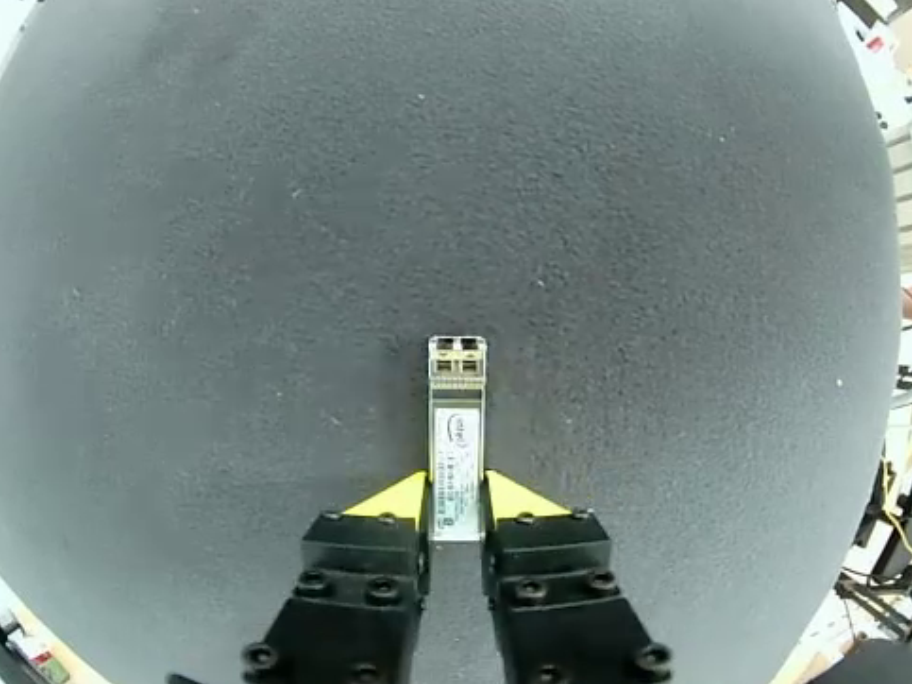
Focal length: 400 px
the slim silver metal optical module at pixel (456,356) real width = 1.4 cm
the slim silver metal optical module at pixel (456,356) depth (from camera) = 10.2 cm
